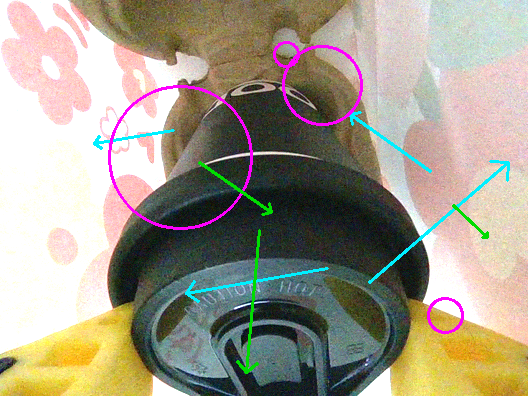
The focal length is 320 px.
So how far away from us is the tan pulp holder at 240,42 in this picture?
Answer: About 151 millimeters
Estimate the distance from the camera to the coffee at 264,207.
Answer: About 70 millimeters
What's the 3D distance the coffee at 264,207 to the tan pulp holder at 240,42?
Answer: About 112 millimeters
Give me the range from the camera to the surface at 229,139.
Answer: About 98 millimeters
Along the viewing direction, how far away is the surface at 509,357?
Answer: About 63 millimeters
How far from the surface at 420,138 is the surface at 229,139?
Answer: About 158 millimeters
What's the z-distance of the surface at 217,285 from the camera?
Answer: About 68 millimeters
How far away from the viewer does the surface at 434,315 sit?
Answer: About 80 millimeters
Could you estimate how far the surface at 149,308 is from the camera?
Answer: About 69 millimeters
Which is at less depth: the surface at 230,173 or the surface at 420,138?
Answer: The surface at 230,173
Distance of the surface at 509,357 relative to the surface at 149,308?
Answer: About 74 millimeters
